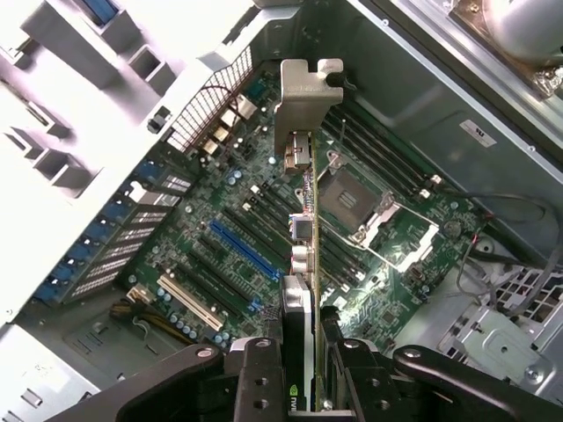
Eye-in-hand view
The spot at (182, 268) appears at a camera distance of 38 centimeters.
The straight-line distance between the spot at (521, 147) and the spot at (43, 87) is 48 centimeters.
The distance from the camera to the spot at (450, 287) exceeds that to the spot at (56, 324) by 13 centimeters.
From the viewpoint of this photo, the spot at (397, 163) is 39 centimeters away.
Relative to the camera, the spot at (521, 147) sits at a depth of 25 centimeters.
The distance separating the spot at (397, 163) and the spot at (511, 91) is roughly 19 centimeters.
